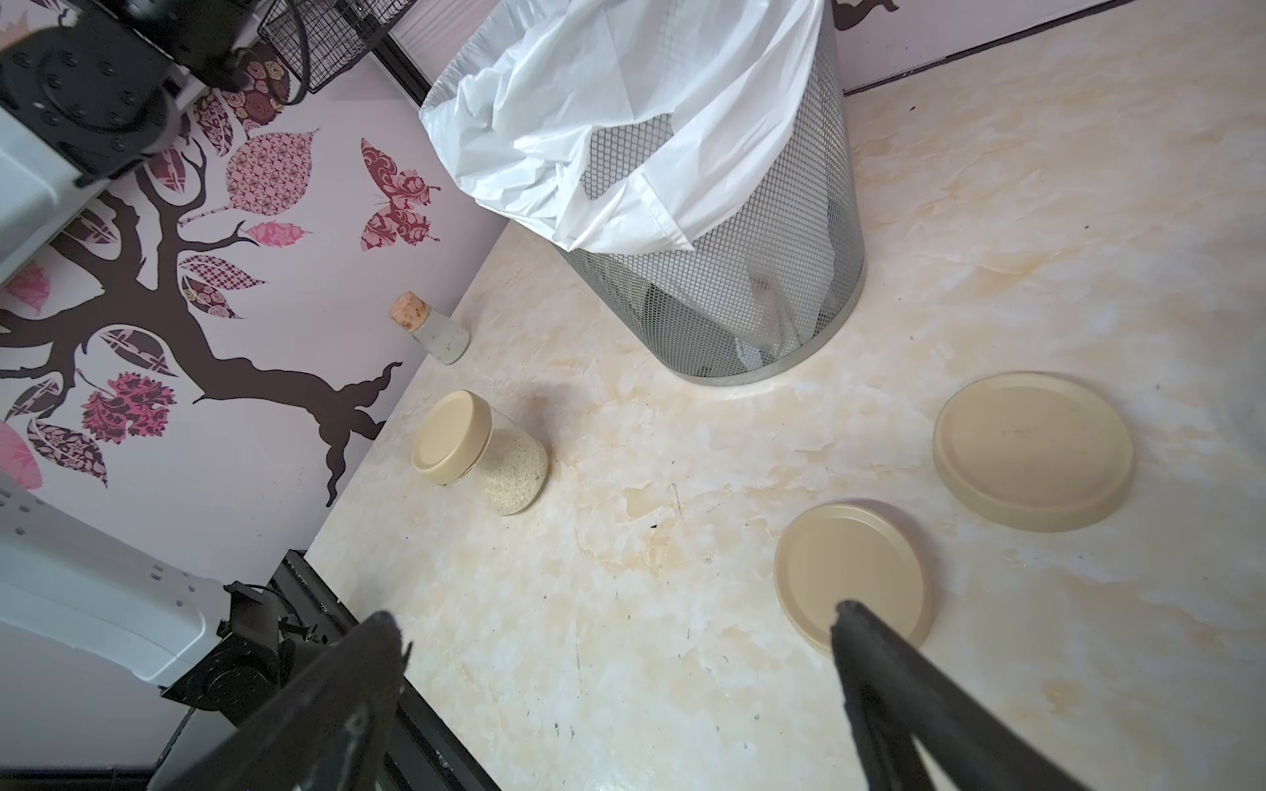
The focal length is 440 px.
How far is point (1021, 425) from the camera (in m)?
0.254
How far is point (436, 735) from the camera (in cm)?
38.1
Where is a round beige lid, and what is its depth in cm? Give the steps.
Location: (1030, 443)
Opposite edges: (1033, 373), (1033, 530)
Apparent size = 530 - 373 = 157 px
Actual size ≈ 8.5 cm
Distance from the camera = focal length · actual size / apparent size = 440 · 8.5 / 157 = 23.8 cm
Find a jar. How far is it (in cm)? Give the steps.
Location: (472, 449)
Opposite edges: (423, 422), (543, 482)
Apparent size = √((543 - 423)² + (482 - 422)²) = 134 px
Actual size ≈ 12.8 cm
Distance from the camera = focal length · actual size / apparent size = 440 · 12.8 / 134 = 42.0 cm
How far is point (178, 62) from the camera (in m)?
0.264
